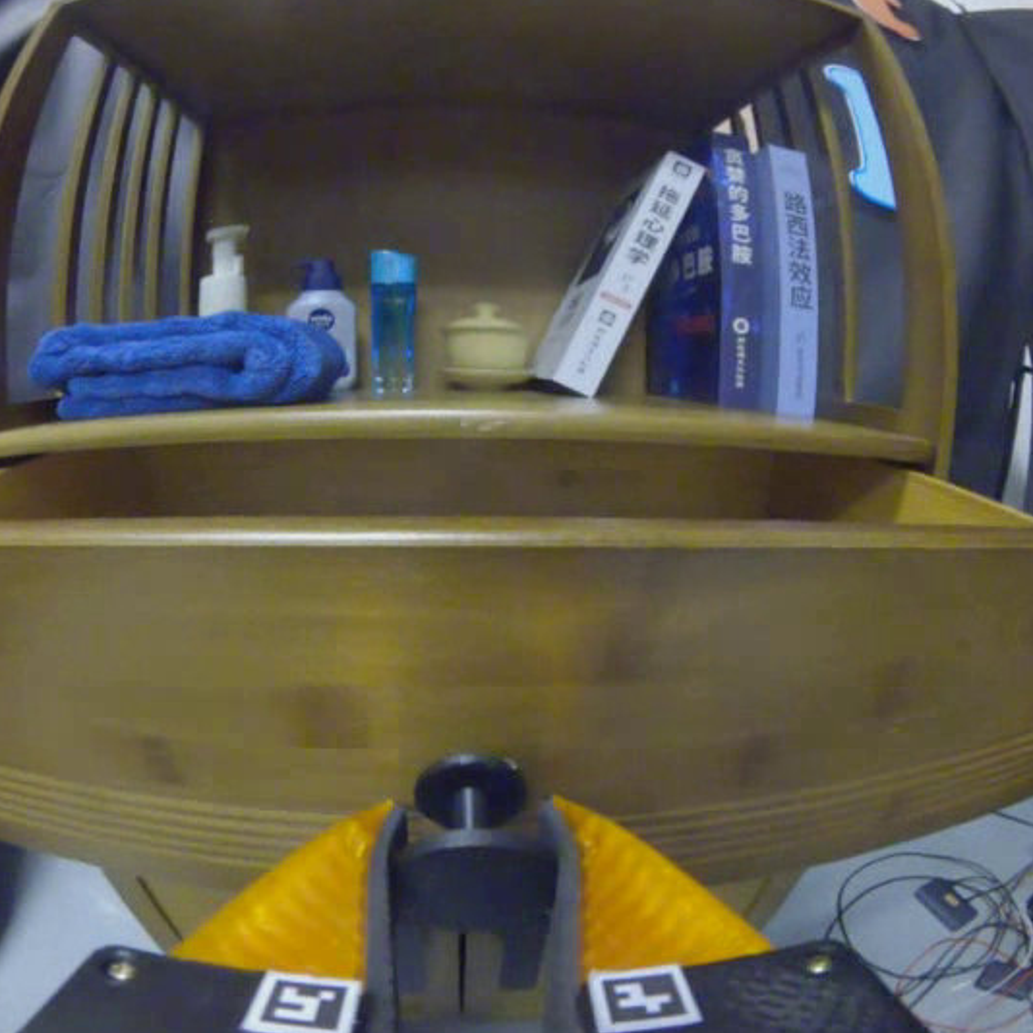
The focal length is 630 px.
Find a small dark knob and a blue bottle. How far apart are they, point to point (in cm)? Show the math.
Small dark knob: pixel (472, 792), depth ≈ 14.3 cm
Blue bottle: pixel (395, 269), depth ≈ 46.9 cm
Difference across the image ≈ 35.5 cm
Depth difference = 46.9 − 14.3 = 32.6 cm
Distance = √(difference across the image² + depth difference²) = √(35.5² + 32.6²) = 48.2 cm
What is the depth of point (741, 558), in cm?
13.8
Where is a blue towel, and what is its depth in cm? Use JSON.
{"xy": [190, 360], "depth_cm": 30.1}
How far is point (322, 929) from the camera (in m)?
0.088
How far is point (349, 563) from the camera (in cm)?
13.3
